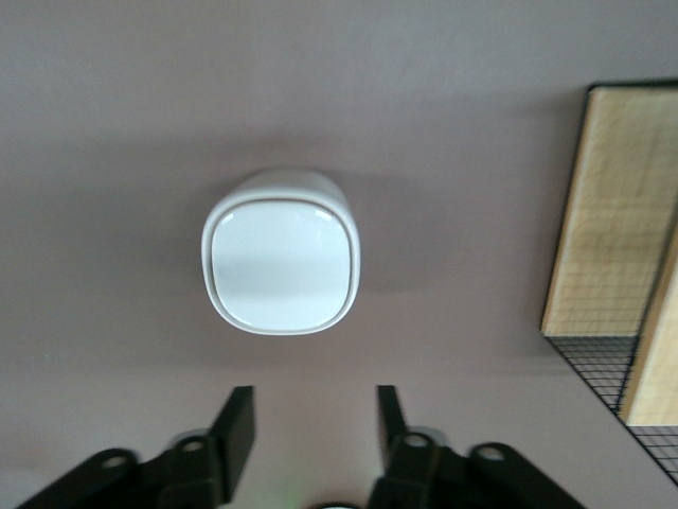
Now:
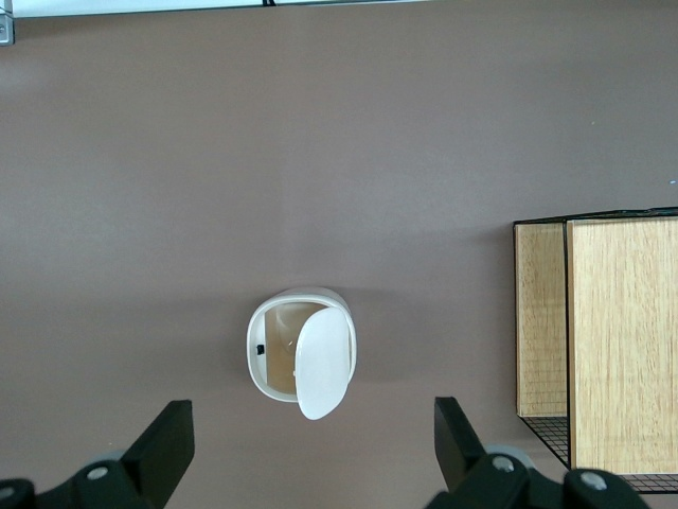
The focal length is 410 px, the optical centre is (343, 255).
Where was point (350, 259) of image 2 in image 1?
[350, 130]
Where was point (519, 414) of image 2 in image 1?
[544, 333]
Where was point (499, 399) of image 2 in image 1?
[523, 314]
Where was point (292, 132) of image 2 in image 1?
out of view
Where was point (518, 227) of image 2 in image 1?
[598, 92]
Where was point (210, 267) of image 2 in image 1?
[146, 135]
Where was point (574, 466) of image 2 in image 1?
[627, 416]
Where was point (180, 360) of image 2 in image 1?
[119, 261]
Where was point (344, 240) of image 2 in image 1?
[343, 100]
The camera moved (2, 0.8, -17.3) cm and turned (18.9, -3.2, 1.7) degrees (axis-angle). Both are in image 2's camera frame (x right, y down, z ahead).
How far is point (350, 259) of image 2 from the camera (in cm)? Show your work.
In image 1: (350, 130)
Lens distortion: small
Corrected for the turn = (350, 130) rotated by (-18.9, 3.2, -1.7) degrees = (371, 268)
Shift in x = 371 - 350 = 21 px
Pixels from centre = 371 - 343 = 28 px
Depth = (focal length * move right - pixels from centre * move ahead) / shift = (410 * 2 - 28 * (-17.3)) / 21 = (820 - (-484.4)) / 21 = 1304.4 / 21 = 62.1 cm
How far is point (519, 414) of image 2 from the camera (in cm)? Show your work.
In image 1: (544, 333)
Lens distortion: small
Corrected for the turn = (544, 333) rotated by (-18.9, 3.2, -1.7) degrees = (607, 486)
Shift in x = 607 - 519 = 88 px
Pixels from centre = 607 - 343 = 264 px
Depth = (focal length * move right - pixels from centre * move ahead) / shift = (410 * 2 - 264 * (-17.3)) / 88 = (820 - (-4567.2)) / 88 = 5387.2 / 88 = 61.2 cm
